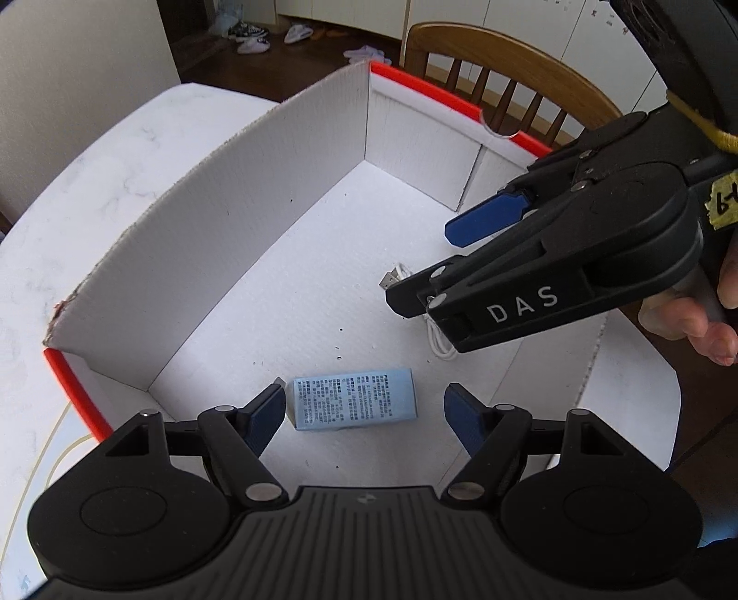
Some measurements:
Q: Checking: how far is the small carton at pixel column 354, row 399 from my camera right now?
A) 338 mm
B) 193 mm
C) 592 mm
A: B)
Q: Estimate the camera's range to point column 320, row 171.
A) 130 mm
B) 33 mm
C) 65 mm
D) 260 mm
A: D)
Q: Please report the distance between the lens and point column 98, row 389.
A) 137 mm
B) 977 mm
C) 264 mm
D) 508 mm
A: A)
Q: Tell me how far into the scene point column 557, row 341 sits, measured from the camera.
A) 37 mm
B) 81 mm
C) 175 mm
A: C)
Q: what's the real distance point column 485, row 216 to the small carton at pixel column 354, row 399
A) 128 mm
B) 89 mm
A: A)
